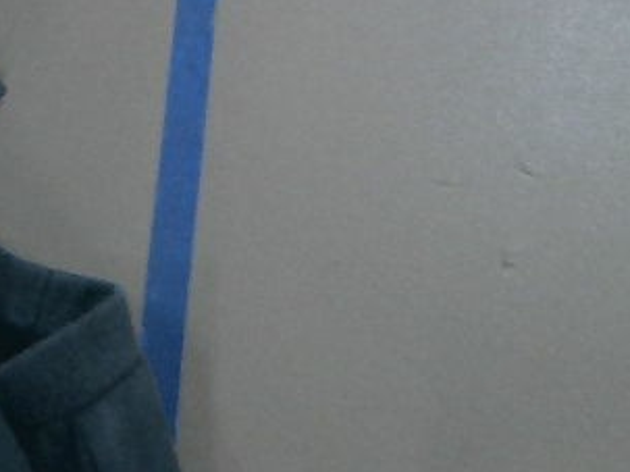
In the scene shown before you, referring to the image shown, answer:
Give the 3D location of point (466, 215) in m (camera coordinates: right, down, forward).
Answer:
(0.034, -0.005, 0.219)

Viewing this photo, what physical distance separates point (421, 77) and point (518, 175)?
0.03 meters

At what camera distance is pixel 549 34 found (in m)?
0.23

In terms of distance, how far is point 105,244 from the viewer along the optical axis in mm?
218

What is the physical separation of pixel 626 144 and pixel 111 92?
4.68 inches

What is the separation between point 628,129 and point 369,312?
72mm

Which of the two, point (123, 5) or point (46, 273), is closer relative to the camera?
point (46, 273)

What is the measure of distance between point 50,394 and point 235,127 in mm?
73

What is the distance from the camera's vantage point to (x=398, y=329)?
0.703ft

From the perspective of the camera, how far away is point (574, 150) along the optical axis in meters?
0.22

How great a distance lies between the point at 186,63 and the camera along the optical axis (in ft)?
0.74

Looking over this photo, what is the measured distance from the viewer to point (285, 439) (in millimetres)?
209

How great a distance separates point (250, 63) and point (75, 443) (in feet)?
0.31

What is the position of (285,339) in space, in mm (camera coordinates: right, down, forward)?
(-7, 23, 214)

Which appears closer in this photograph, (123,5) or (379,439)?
(379,439)

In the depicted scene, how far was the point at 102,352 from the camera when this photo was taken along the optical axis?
201 mm

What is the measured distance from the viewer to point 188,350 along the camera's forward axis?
0.21 meters

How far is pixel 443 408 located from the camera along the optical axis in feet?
0.69

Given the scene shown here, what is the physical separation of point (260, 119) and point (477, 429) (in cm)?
8.3

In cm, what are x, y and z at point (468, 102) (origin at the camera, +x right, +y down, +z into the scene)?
(3.5, -3.1, 22.5)
